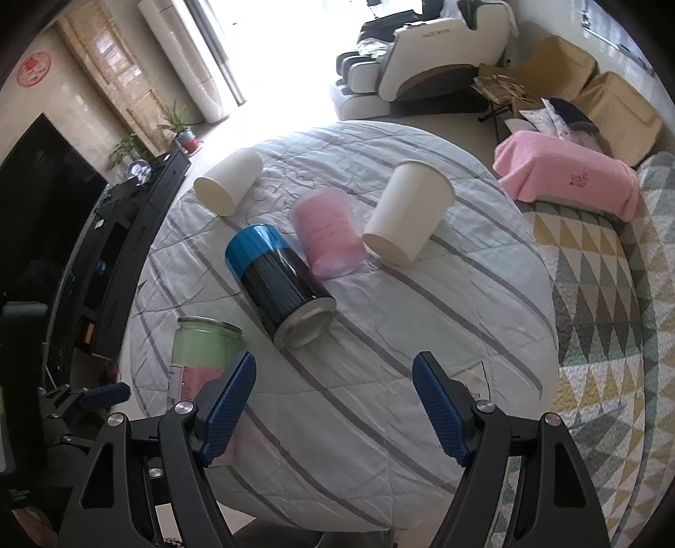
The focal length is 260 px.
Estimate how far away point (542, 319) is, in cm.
19.8
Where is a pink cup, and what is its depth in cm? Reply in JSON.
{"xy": [322, 216], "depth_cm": 23.0}
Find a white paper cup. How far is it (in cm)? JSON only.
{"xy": [418, 194], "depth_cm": 21.5}
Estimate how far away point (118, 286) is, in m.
1.14
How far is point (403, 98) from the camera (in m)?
1.26
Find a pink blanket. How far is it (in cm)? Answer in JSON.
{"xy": [538, 166], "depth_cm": 48.0}
